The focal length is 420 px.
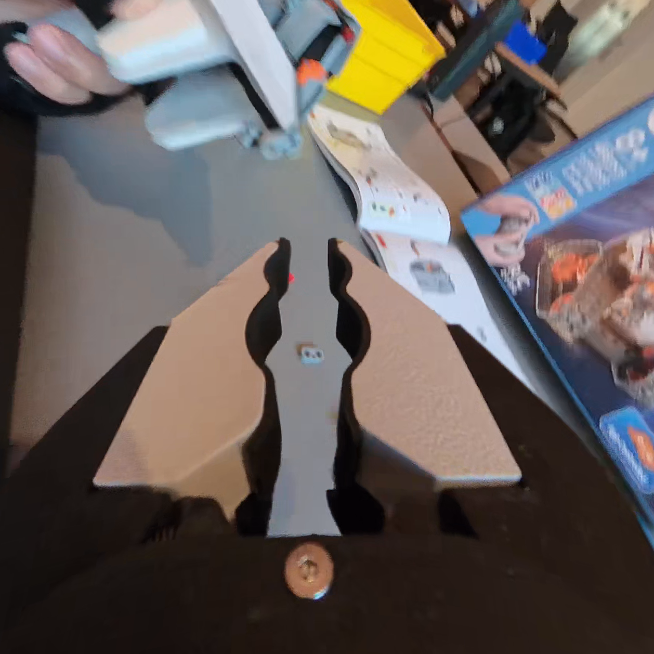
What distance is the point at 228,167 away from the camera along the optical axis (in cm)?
29.5

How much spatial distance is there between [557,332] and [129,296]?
1.110 feet

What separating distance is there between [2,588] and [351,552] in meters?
0.04

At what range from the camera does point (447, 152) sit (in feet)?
1.95

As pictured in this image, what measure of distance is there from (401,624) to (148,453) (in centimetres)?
4.3

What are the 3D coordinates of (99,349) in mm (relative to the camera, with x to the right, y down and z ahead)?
(-100, 8, 184)

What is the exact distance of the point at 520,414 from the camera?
0.255 feet

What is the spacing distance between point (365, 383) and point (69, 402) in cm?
14.0

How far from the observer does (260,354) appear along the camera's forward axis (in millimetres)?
102

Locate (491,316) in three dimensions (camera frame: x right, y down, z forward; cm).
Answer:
(15.2, -1.4, 39.3)

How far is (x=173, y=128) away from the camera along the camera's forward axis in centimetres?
17.1

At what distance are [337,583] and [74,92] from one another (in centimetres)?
22.4

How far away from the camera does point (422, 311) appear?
0.10m

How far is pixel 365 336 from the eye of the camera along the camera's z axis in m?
0.09

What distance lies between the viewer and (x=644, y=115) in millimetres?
358

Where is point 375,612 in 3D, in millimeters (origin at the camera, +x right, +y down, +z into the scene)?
(5, 31, 51)

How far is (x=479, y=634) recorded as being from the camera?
5.0 centimetres
